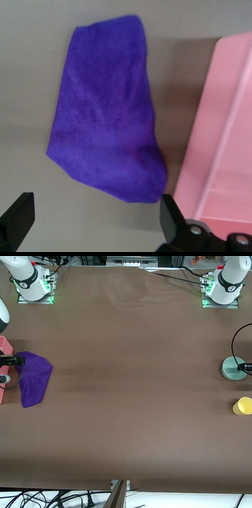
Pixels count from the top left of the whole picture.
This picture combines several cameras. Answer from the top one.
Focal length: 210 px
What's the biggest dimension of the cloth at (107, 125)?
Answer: approximately 26.3 cm
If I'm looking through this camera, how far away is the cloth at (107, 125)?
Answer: approximately 31.6 cm
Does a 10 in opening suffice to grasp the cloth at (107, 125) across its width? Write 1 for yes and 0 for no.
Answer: 1
